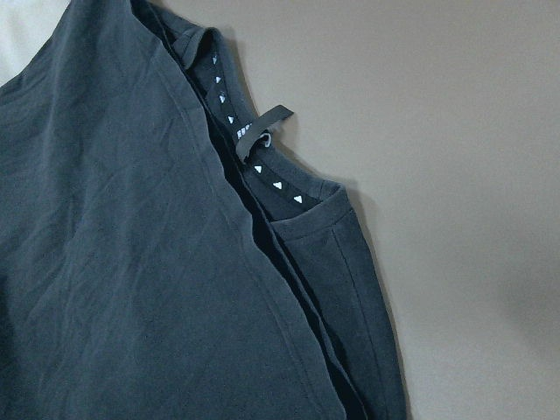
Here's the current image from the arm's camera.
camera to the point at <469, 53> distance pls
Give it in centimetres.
25.0
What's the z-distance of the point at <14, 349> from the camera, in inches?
14.6
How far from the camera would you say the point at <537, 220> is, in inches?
8.5
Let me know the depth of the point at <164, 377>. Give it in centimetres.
29.1
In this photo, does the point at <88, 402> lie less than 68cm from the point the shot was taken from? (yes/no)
Yes
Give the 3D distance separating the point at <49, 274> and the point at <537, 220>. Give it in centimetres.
38.5
